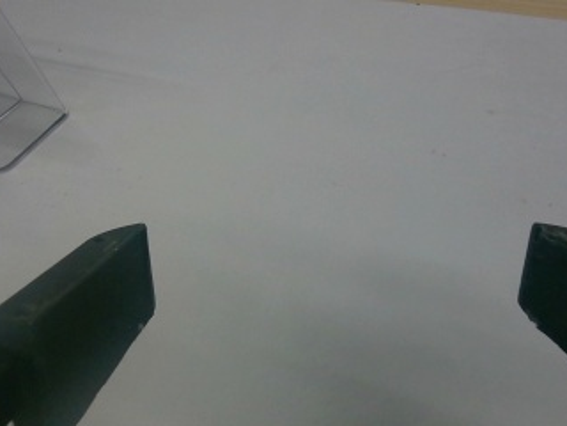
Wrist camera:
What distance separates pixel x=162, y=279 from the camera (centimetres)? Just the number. 17.6
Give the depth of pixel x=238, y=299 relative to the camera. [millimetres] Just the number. 167
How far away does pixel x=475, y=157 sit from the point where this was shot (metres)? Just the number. 0.206
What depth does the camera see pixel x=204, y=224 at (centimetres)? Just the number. 19.3
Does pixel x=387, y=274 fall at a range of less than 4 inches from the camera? no
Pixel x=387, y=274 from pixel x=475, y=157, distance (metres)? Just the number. 0.091
